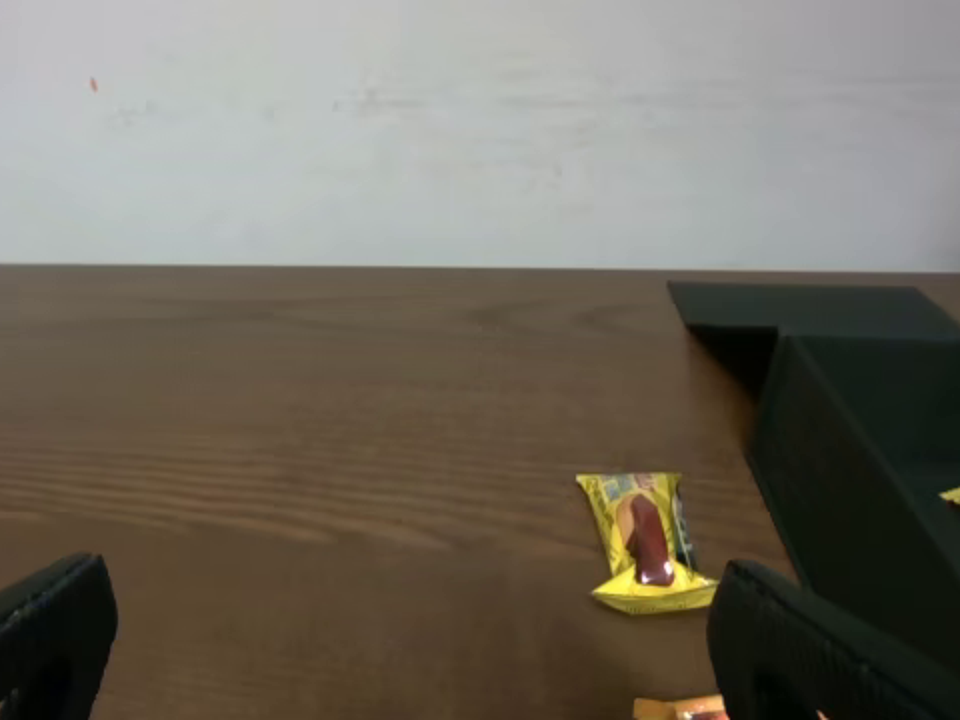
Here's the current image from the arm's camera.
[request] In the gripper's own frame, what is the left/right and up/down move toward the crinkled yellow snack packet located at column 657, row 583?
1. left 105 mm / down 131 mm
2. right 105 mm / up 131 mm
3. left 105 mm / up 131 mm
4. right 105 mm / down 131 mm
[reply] 4. right 105 mm / down 131 mm
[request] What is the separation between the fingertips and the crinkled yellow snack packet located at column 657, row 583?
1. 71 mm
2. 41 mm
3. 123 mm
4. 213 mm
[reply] 4. 213 mm
